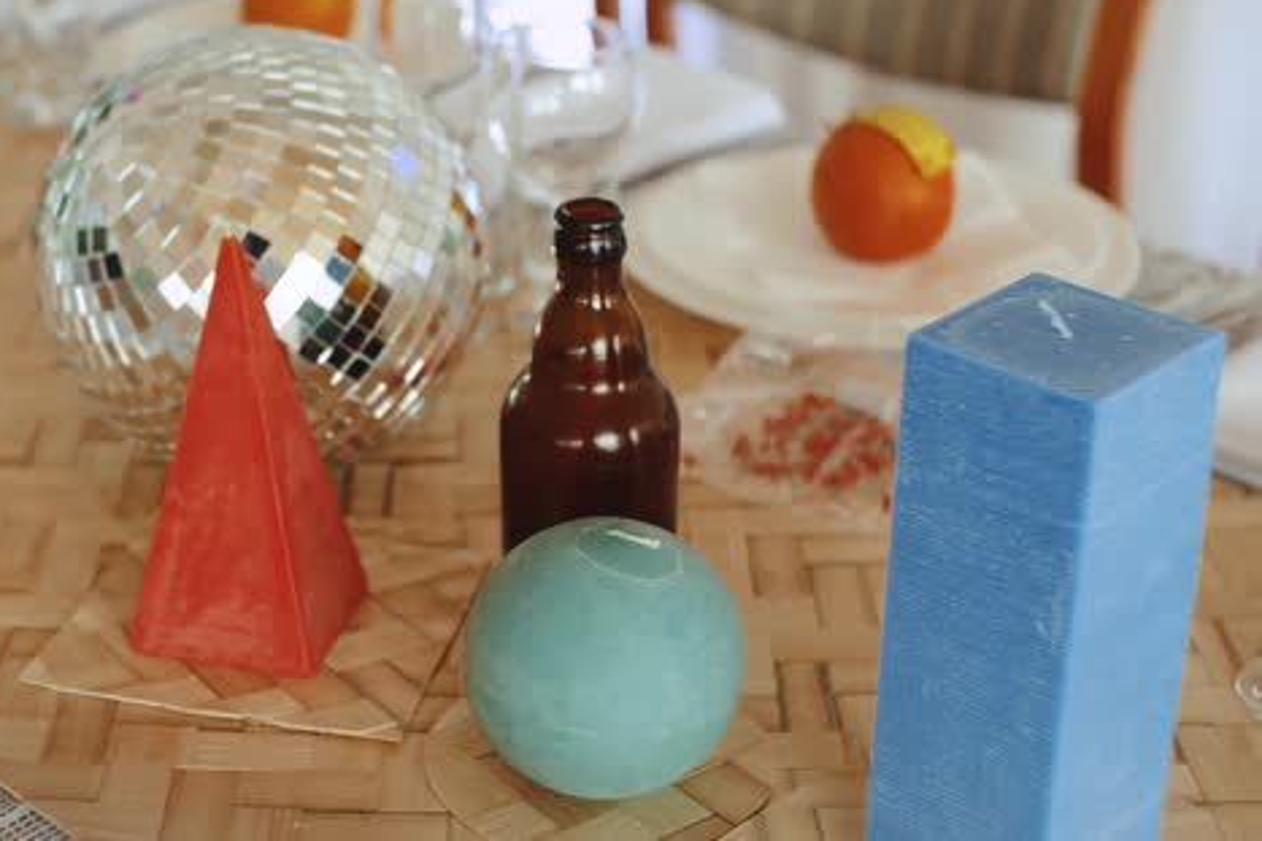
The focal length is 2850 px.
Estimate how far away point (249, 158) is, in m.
1.162
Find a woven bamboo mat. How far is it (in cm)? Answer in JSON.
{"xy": [320, 701], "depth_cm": 109.3}
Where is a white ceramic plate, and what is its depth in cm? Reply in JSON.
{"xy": [839, 298], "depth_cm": 135.2}
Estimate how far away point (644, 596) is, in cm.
99.2
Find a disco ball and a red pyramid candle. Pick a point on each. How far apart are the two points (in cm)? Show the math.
Disco ball: pixel (290, 212), depth ≈ 115.8 cm
Red pyramid candle: pixel (247, 512), depth ≈ 109.2 cm
Difference across the image ≈ 12.0 cm
Depth difference = 115.8 - 109.2 = 6.6 cm
Straight-line distance = sqrt(difference across the image^2 + depth difference^2) = sqrt(12.0^2 + 6.6^2) = 13.7 cm
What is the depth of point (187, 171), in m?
1.162
